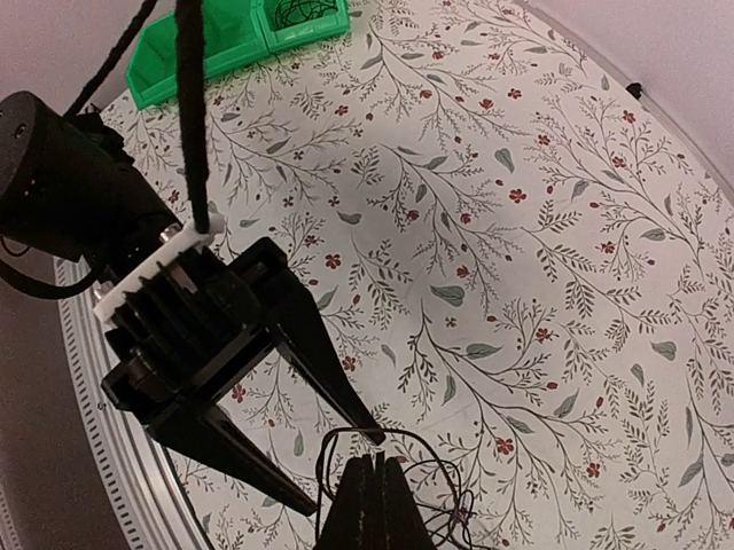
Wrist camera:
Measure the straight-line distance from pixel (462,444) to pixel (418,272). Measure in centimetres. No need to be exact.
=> 17 cm.
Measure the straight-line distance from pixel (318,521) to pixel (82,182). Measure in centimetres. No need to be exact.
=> 34 cm.
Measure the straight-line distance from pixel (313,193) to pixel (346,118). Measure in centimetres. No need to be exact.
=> 11 cm.
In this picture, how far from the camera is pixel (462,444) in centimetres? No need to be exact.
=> 32 cm.
